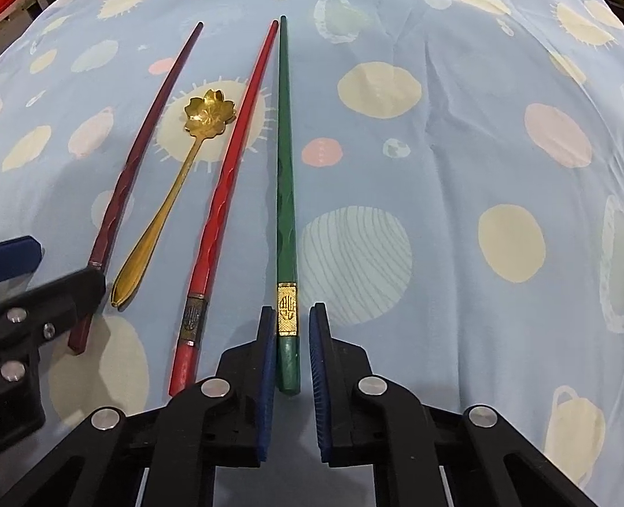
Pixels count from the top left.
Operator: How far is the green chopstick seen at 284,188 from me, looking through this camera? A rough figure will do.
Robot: 0.15 m.
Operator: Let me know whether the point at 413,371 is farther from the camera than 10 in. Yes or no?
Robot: No.
